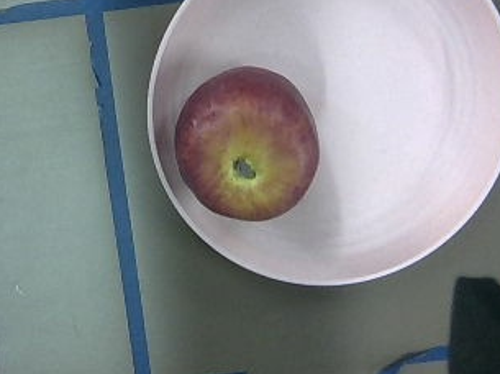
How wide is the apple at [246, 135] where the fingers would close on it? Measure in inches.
about 2.7 in

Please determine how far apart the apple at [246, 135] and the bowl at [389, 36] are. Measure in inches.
about 4.6 in

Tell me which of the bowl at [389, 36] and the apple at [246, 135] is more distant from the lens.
the bowl

